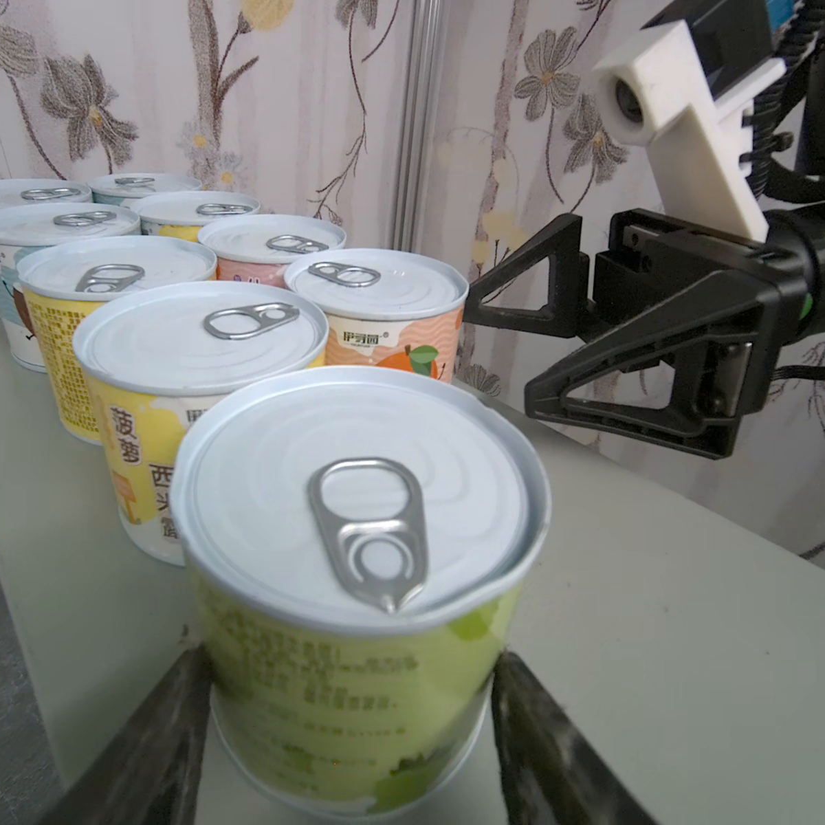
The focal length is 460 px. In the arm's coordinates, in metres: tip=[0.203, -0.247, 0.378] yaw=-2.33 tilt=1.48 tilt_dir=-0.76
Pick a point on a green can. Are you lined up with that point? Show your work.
Green can: pixel (361, 571)
Spot straight below the gripper: (346, 673)
Offset right in the image ≈ 0.000 m
Offset up in the image ≈ -0.006 m (measured parallel to the ground, though from here the point appears above the landing spot)
Image right, in the arm's axes = (cos(yaw), sin(yaw)) = (cos(-2.33), sin(-2.33)) = (-0.688, -0.725)
Image up, in the arm's axes = (-sin(yaw), cos(yaw)) = (0.725, -0.688)
Move = offset right × image right + offset up × image up = 0.000 × (-0.688, -0.725) + (-0.006) × (0.725, -0.688) = (-0.004, 0.004) m
Goal = tip + move = (0.203, -0.247) + (-0.004, 0.004) = (0.199, -0.243) m
Distance to move = √((-0.004)² + 0.004²) = 0.006 m
Lined up (within 0.02 m)? 0.006 < 0.02, so yes
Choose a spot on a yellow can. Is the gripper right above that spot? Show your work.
Yellow can: pixel (203, 379)
Spot straight below the gripper: (346, 673)
Offset right in the image ≈ -0.040 m
Offset up in the image ≈ 0.053 m
Image right, in the arm's axes = (cos(yaw), sin(yaw)) = (cos(-2.33), sin(-2.33)) = (-0.688, -0.725)
Image up, in the arm's axes = (-sin(yaw), cos(yaw)) = (0.725, -0.688)
Move = offset right × image right + offset up × image up = -0.040 × (-0.688, -0.725) + 0.053 × (0.725, -0.688) = (0.066, -0.007) m
Goal = tip + move = (0.203, -0.247) + (0.066, -0.007) = (0.269, -0.254) m
Distance to move = √(0.066² + (-0.007)²) = 0.066 m
Lined up (within 0.02 m)? 0.066 ≥ 0.02, so no
